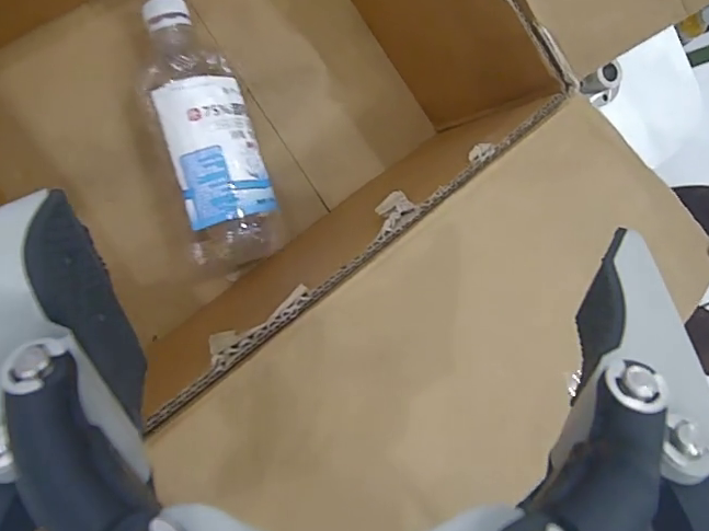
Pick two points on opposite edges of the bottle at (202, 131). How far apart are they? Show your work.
Real span ≈ 5.5 cm
Opposite edges: (165, 143), (249, 118)
Span in the image = √((249 - 165)² + (143 - 118)²) = 88 px
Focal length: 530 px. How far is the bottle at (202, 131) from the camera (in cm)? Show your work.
Distance = focal length · real span / span in the image = 530 · 5.5 / 88 = 33.1 cm
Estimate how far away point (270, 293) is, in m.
0.283
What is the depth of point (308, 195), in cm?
40.4
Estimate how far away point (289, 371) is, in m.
0.229
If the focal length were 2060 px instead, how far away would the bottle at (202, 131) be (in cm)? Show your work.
Distance = focal length · real span / span in the image = 2060 · 5.5 / 88 = 128.8 cm
